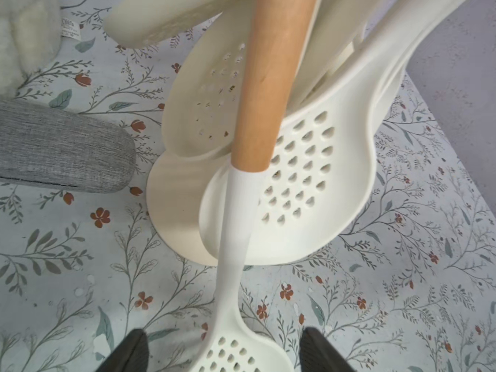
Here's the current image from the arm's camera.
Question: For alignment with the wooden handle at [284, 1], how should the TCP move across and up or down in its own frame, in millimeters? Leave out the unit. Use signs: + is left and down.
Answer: -15, -103

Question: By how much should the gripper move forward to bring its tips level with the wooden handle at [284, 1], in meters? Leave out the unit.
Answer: 0.020

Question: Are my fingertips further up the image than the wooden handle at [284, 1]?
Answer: no

